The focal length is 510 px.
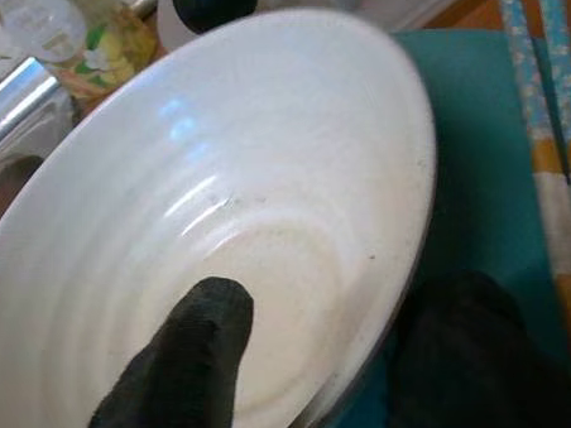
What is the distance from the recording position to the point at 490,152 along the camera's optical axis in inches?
5.42

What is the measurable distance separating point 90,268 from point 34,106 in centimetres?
33.2

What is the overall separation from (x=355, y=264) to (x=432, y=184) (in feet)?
0.18

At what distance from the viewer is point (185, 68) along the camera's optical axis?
0.19 m

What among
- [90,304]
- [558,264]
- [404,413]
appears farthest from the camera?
[90,304]

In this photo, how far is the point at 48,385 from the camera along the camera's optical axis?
166 millimetres

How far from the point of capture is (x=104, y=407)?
66mm

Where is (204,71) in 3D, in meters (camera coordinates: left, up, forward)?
(0.029, 0.051, 0.185)

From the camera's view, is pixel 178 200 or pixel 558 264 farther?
pixel 178 200

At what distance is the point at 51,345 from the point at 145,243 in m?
0.05

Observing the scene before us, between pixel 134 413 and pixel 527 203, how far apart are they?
0.10 metres

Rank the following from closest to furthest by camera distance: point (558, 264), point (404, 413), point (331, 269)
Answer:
point (404, 413) → point (558, 264) → point (331, 269)

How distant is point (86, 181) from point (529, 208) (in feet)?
0.51

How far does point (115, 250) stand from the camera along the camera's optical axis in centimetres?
19.9

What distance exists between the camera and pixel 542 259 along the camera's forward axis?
0.381 ft

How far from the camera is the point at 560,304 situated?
0.11 metres

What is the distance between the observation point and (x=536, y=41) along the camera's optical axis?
6.01 inches

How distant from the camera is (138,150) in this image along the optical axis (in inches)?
7.76

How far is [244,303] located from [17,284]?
0.420 feet

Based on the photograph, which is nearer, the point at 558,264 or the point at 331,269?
the point at 558,264

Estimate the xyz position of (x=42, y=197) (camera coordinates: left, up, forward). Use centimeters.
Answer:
(9.2, 0.6, 19.2)

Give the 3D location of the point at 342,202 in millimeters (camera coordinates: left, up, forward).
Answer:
(-17, 3, 154)

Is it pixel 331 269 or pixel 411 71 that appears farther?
pixel 331 269
